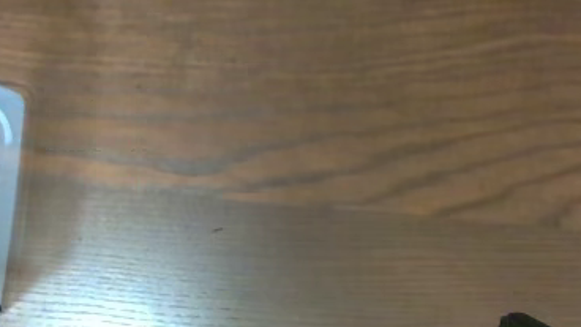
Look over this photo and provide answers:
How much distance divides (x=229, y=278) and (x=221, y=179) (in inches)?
2.64

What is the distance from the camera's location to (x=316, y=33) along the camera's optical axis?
1.103 feet

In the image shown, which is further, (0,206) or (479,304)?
(479,304)

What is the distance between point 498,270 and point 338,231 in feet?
0.348

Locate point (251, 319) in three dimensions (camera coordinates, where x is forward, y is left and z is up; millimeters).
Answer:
(342, 26, -105)

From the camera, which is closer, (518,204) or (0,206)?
(0,206)

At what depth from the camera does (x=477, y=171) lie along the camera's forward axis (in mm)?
342

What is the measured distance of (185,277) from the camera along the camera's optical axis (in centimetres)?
34.0

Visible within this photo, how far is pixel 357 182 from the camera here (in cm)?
34.0

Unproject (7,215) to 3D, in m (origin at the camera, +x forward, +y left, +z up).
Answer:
(0.328, 0.191, -0.035)

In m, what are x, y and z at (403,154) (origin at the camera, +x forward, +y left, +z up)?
(0.341, -0.072, 0.006)

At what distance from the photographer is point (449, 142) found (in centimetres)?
34.1

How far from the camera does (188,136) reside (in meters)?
0.337

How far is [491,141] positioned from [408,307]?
0.120 metres

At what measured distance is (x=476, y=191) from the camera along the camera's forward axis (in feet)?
1.124

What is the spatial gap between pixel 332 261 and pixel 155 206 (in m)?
0.123

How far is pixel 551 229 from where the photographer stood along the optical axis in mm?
345

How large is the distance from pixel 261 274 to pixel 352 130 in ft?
0.369

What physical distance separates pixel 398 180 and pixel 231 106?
0.392 feet

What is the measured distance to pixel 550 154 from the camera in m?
0.343
